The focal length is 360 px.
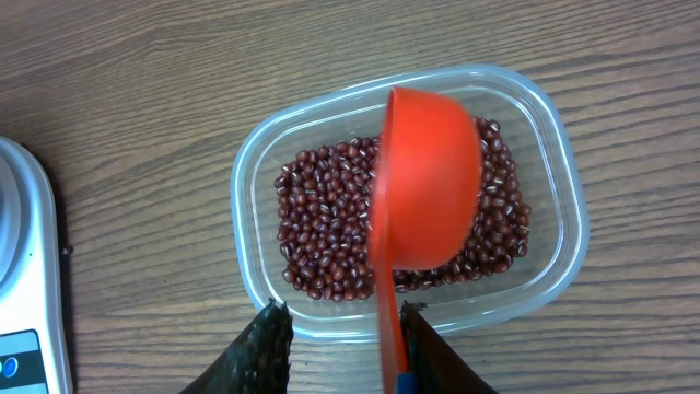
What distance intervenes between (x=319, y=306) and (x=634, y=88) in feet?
0.750

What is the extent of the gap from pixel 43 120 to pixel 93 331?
182 millimetres

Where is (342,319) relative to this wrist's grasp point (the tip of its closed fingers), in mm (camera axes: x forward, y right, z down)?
(72, -2, 23)

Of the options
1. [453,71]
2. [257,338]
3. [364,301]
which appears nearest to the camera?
[257,338]

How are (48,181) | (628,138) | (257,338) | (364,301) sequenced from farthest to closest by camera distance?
(48,181)
(628,138)
(364,301)
(257,338)

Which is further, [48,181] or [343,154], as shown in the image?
[48,181]

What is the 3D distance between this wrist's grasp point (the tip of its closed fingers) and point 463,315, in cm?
8.2

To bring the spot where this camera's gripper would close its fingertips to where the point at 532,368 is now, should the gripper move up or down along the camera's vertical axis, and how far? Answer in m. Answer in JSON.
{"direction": "down", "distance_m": 0.067}

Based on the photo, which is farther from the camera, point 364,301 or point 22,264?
point 22,264

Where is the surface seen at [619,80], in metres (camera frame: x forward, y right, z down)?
(0.217, 0.168, -0.071)

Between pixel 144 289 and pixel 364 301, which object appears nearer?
pixel 364 301

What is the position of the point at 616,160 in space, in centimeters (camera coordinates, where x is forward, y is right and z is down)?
(21.2, 16.2, -2.1)

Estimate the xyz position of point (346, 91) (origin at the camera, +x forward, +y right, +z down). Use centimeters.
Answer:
(17.1, 0.0, -5.0)

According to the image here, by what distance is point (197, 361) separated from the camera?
0.248 meters

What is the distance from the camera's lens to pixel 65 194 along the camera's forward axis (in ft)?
0.939

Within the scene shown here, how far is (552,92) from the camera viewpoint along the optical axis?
22.3 centimetres

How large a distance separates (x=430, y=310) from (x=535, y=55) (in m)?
0.179

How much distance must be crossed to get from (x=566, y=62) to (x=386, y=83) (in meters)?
0.137

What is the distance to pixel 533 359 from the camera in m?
0.208

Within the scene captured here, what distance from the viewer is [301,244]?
198 millimetres

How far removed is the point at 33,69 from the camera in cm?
30.8

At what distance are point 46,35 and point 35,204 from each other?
157 mm

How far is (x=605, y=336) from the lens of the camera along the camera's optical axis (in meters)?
0.203

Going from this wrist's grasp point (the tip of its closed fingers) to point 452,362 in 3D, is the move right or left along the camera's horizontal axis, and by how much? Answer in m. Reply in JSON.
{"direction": "right", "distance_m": 0.019}

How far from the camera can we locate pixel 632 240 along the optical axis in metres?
0.206

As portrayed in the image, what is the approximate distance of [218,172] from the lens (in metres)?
0.262

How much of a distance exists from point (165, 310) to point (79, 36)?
0.245 metres
